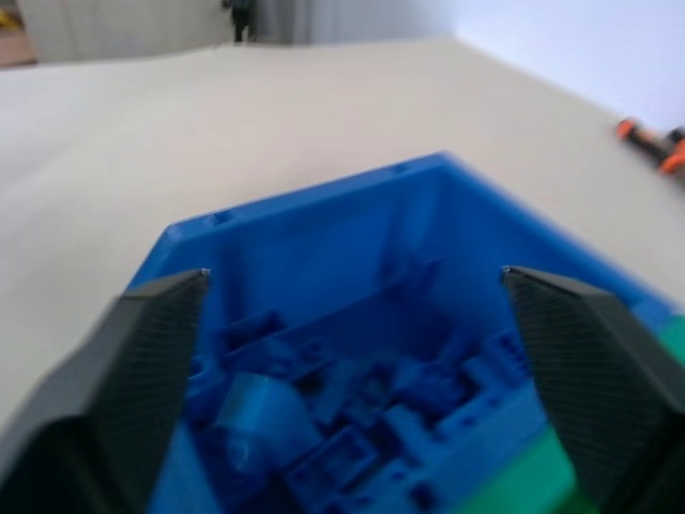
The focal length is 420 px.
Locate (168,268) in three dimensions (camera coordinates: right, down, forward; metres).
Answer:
(-0.065, 0.005, 0.162)

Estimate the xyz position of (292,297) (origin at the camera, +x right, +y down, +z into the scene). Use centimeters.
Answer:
(-2.3, 2.2, 22.1)

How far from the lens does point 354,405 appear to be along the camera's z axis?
196mm

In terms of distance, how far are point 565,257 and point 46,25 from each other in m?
1.13

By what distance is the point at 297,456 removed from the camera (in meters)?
0.17

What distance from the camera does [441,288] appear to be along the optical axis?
0.26 m

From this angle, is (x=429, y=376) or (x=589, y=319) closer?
(x=589, y=319)

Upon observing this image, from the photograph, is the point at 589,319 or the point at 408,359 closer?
the point at 589,319

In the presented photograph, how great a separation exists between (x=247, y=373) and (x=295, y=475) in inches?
1.80

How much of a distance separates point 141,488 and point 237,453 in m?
0.11

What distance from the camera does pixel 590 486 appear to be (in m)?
0.07

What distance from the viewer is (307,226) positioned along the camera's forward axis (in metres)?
0.20

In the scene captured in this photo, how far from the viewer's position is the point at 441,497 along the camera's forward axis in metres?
0.11

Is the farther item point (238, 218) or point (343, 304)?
point (343, 304)

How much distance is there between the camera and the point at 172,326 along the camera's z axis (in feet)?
0.26

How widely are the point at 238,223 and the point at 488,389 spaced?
0.14 metres

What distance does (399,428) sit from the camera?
0.588ft

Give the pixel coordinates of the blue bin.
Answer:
[320,245]
